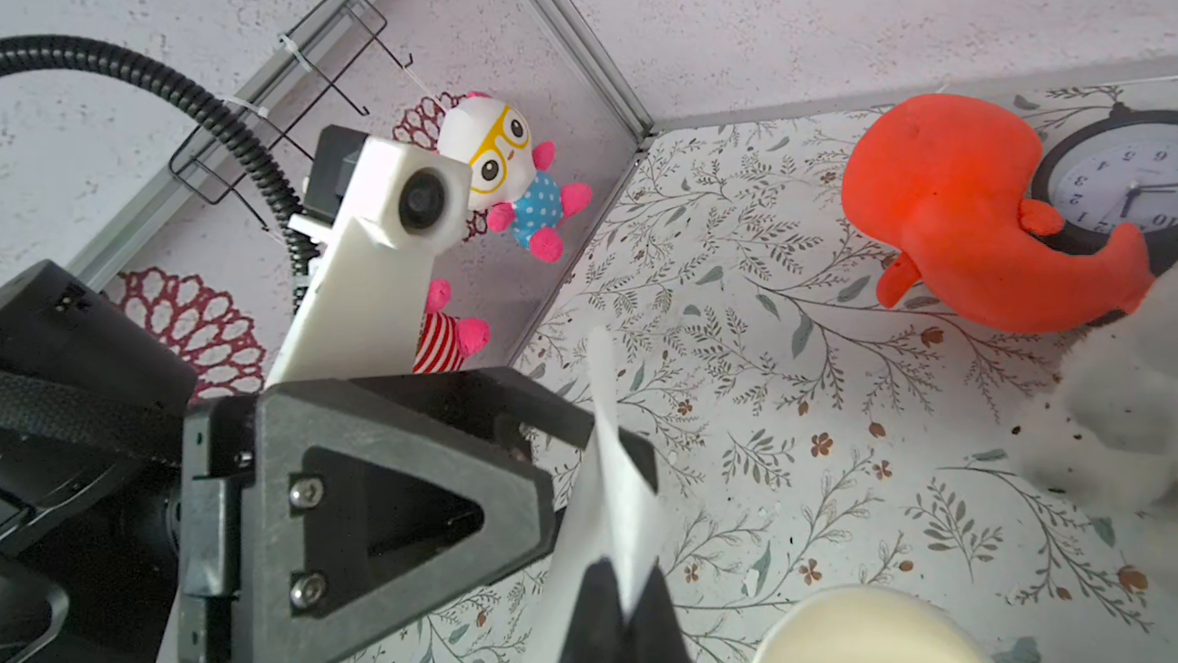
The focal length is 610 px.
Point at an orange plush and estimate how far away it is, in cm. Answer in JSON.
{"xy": [937, 177], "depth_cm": 40.2}
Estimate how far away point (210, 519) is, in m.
0.161
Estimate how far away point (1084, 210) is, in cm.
39.1
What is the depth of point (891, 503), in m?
0.383
